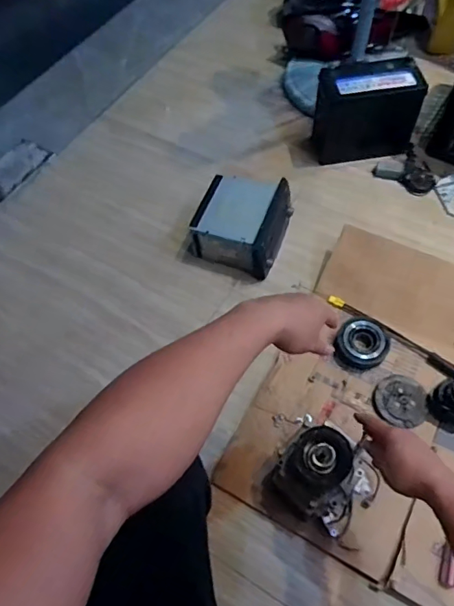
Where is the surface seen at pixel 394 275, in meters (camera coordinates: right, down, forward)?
(0.368, -0.059, 1.019)

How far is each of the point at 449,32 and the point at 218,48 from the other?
2.613 feet

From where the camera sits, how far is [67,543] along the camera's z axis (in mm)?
290

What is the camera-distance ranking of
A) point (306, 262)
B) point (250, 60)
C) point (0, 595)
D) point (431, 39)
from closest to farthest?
point (0, 595), point (306, 262), point (431, 39), point (250, 60)

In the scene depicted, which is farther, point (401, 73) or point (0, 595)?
point (401, 73)

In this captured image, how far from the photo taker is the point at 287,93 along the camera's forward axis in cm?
142.2

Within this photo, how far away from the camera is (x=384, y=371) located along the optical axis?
945 millimetres

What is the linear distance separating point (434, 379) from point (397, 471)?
458mm

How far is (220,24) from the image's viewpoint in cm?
175.7

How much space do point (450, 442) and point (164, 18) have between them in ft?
5.30

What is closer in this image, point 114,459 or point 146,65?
point 114,459

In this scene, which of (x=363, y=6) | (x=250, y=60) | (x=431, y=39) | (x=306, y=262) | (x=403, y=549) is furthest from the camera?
(x=250, y=60)

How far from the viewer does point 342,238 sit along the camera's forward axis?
1032 mm

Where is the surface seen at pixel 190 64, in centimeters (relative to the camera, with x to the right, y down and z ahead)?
(-13.1, -84.9, 166.4)

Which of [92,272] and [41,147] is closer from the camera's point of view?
[92,272]

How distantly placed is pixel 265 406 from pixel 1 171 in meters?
0.96

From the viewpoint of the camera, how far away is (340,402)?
3.008ft

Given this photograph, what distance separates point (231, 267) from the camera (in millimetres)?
1085

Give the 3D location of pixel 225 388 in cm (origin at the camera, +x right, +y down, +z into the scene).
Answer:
(-0.2, 7.7, 41.9)

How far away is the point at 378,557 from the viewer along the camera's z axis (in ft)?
2.54

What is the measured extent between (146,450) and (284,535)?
56.8 centimetres

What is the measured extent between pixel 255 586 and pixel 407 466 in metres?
0.42

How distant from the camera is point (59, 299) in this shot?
40.66 inches
